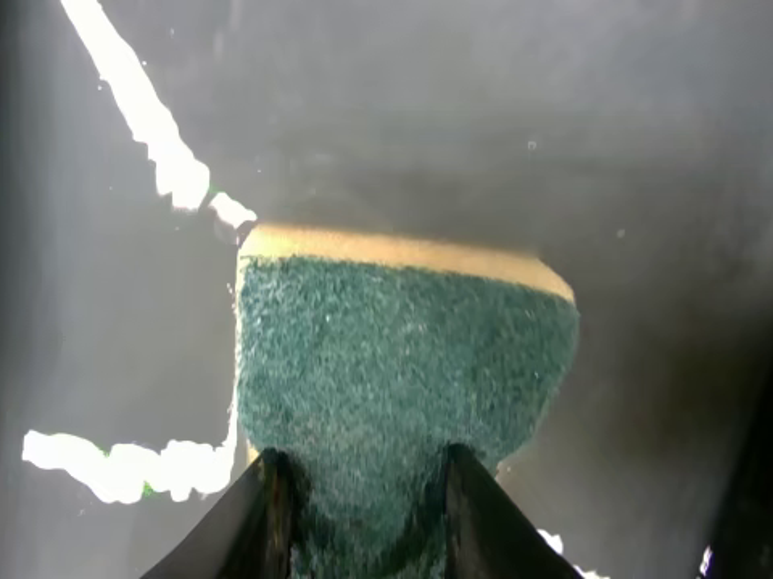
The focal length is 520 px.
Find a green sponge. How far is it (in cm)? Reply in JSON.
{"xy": [408, 335], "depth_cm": 8.9}
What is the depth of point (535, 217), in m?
0.10
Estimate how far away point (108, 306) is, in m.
0.11
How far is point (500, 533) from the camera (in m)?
0.06
